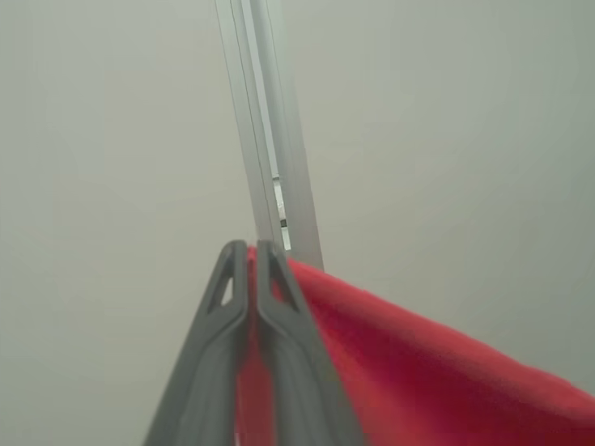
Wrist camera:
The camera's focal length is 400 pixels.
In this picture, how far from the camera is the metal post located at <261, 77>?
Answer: 0.420 m
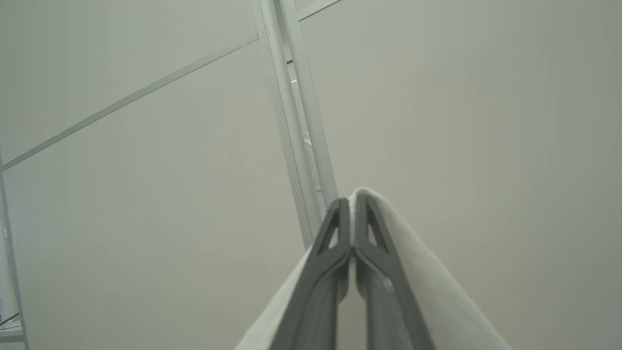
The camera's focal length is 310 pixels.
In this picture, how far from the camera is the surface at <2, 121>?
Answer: 0.851 m
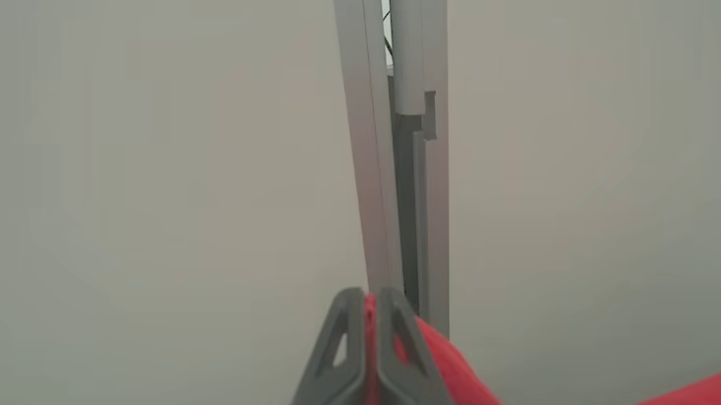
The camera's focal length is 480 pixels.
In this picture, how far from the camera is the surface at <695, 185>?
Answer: 0.430 m
